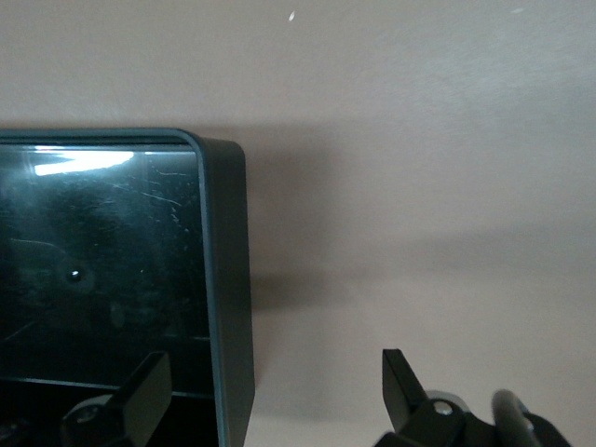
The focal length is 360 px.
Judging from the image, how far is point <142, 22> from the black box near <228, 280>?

Approximately 18.8 centimetres

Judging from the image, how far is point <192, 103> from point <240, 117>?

Approximately 3.6 centimetres

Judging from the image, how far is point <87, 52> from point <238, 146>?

Approximately 12.8 centimetres

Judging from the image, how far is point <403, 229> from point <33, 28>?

Approximately 30.0 centimetres

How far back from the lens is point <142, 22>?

Approximately 24.4 centimetres

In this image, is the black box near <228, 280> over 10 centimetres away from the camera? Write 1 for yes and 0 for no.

1

